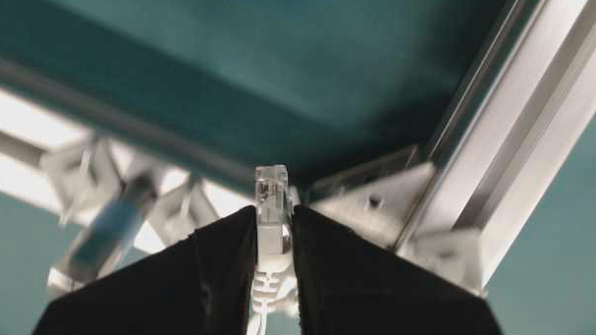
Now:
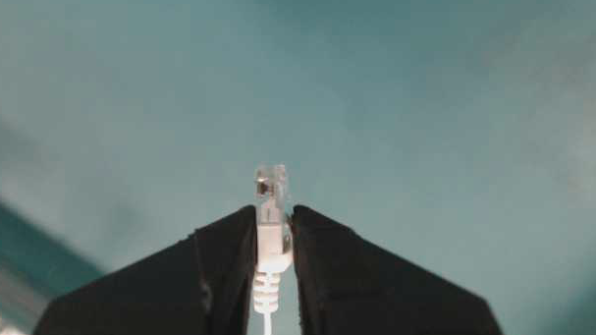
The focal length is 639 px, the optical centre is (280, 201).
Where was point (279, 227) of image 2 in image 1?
moved
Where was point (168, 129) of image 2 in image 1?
out of view
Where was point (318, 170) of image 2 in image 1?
out of view
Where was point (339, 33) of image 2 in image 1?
out of view
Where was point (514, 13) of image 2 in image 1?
out of view
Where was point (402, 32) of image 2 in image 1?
out of view
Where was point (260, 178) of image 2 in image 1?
moved
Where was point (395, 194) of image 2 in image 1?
out of view
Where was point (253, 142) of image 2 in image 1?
out of view
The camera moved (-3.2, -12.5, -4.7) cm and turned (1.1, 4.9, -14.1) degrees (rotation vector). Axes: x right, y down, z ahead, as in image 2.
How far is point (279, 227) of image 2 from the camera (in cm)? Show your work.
In image 1: it moved, so can't triangulate
Depth ≈ 15.6 cm
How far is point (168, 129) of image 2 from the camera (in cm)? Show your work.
In image 1: out of view, so can't triangulate
Depth ≈ 22.8 cm
